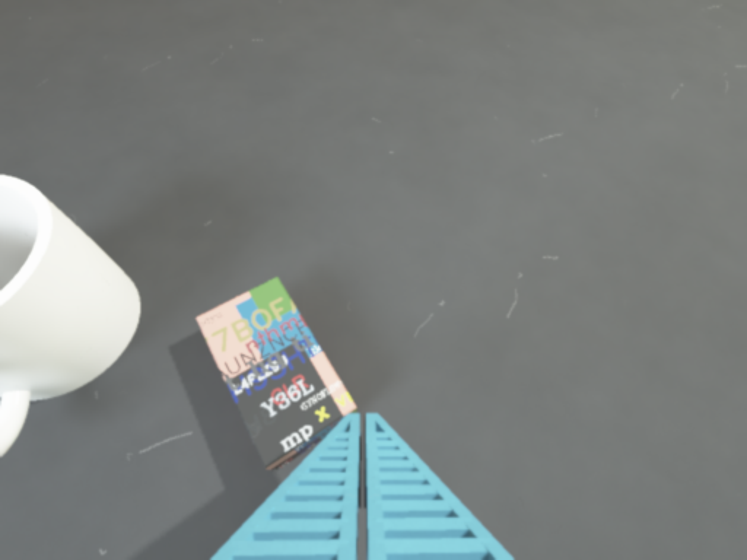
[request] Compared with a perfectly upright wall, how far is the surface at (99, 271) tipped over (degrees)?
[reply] 2
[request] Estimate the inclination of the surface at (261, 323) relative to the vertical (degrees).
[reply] 90
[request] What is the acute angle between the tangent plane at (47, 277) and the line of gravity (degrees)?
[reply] 0
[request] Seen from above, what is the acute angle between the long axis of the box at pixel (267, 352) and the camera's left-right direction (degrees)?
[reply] 57
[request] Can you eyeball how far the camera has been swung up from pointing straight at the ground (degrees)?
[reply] 29
